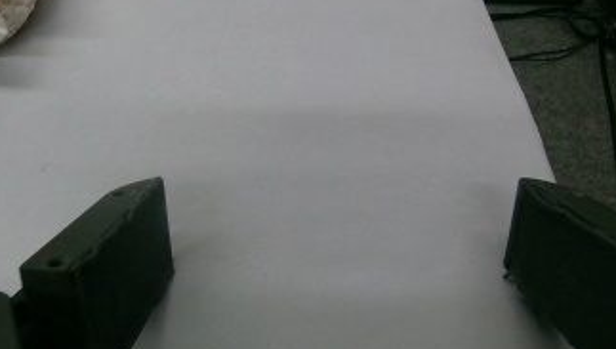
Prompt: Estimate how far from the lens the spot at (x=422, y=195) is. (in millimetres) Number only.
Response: 115

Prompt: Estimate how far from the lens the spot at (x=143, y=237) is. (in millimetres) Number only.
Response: 76

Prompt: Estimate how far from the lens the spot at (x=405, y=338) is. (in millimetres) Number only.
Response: 95

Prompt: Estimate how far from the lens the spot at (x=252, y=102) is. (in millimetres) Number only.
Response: 131

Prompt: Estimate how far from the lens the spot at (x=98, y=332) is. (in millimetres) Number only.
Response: 63

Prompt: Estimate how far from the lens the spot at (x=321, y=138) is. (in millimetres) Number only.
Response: 124

